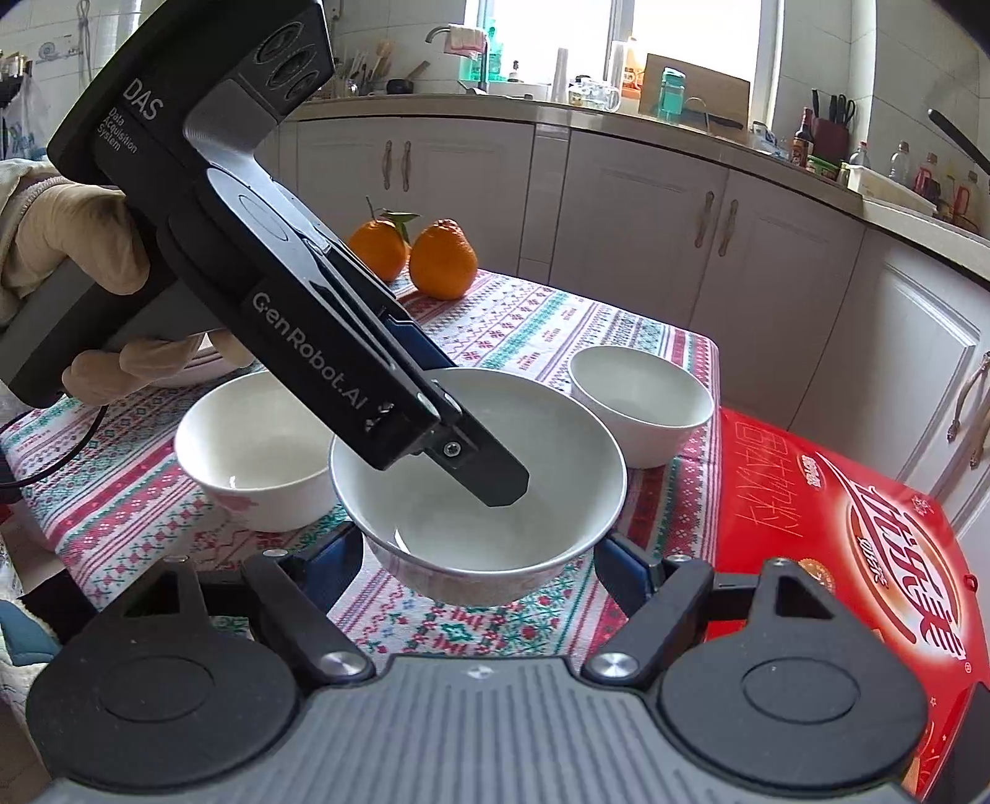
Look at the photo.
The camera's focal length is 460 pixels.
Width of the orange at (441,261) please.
About 79 mm.
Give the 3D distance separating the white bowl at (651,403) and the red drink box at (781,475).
About 143 mm.
